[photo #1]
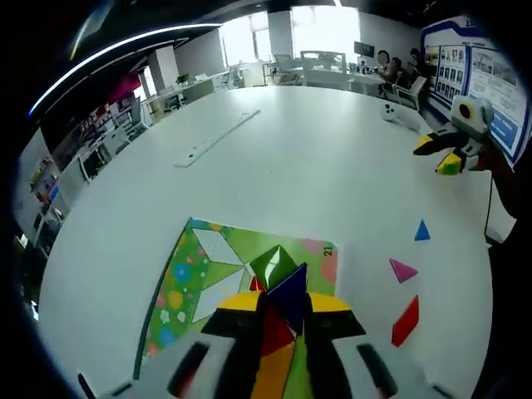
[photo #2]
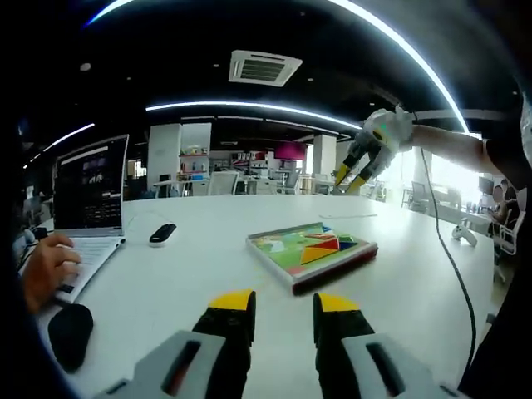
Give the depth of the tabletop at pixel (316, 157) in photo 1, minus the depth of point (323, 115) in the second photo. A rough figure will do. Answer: -363 centimetres
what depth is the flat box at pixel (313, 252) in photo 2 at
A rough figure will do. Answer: 30 centimetres
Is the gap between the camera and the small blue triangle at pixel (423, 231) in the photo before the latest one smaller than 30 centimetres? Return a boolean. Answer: true
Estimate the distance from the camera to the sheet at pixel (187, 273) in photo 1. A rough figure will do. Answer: 14 centimetres
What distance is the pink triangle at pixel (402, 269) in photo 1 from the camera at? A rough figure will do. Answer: 15 centimetres
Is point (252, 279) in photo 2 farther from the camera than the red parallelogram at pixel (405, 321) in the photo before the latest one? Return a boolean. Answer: true
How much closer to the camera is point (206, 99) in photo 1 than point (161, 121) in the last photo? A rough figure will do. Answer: 299 centimetres
